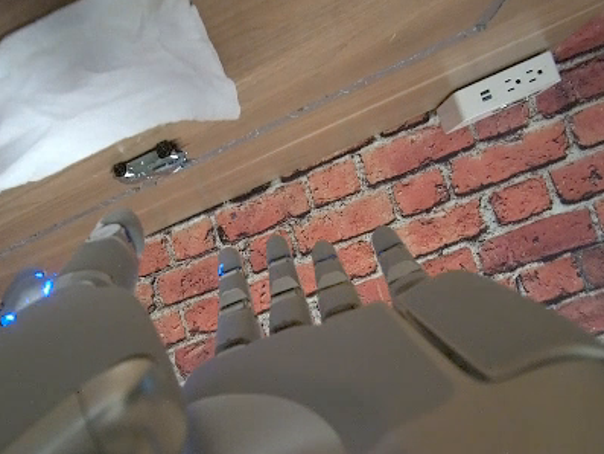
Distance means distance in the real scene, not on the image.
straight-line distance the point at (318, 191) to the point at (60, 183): 44.4 centimeters
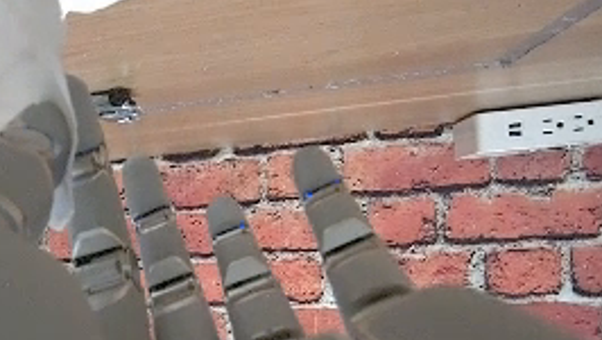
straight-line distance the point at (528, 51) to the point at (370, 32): 16.3 centimeters
